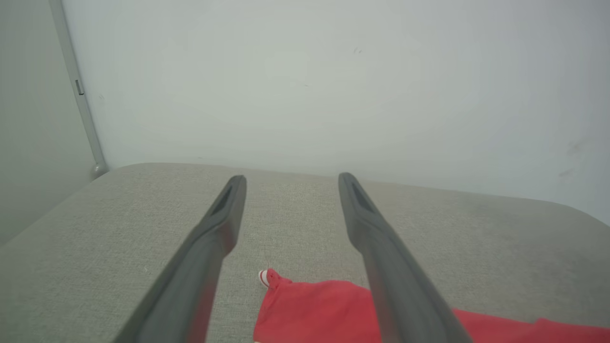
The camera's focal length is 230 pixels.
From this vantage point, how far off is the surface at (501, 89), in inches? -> Approx. 22.8 inches
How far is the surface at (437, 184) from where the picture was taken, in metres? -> Approx. 0.704 metres
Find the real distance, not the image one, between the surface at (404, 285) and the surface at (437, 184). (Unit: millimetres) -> Approx. 749 millimetres
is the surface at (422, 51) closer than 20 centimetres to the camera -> No
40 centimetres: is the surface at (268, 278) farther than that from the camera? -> No
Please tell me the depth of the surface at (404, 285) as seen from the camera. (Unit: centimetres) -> Approx. 5.8 centimetres
